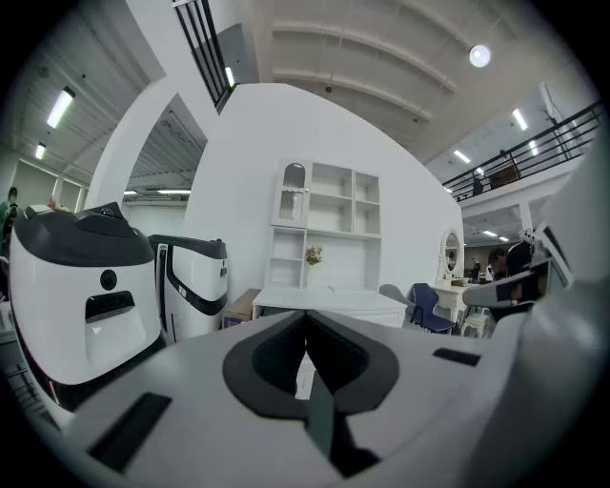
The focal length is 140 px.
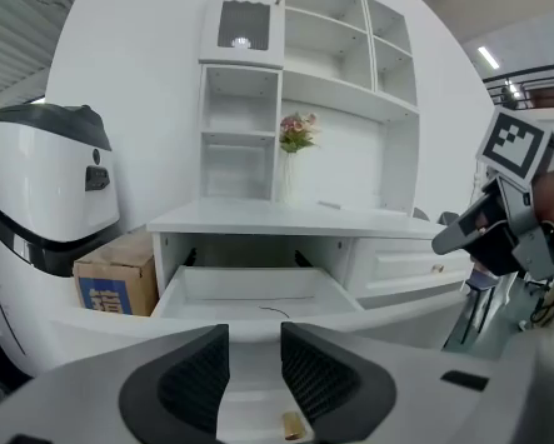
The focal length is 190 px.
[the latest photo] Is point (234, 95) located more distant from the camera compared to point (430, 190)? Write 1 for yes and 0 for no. 0
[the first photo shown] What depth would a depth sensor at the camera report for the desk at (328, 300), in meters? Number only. 0.91
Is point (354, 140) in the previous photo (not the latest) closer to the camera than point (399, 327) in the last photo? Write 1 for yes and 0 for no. 0
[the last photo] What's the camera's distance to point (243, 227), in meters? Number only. 0.31
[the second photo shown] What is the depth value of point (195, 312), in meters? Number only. 0.35
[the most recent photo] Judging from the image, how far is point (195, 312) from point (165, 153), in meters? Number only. 0.77
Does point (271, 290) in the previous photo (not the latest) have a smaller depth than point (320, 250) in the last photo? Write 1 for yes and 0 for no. 0
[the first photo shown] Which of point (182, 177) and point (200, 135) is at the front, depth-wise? point (200, 135)
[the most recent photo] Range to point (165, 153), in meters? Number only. 0.79
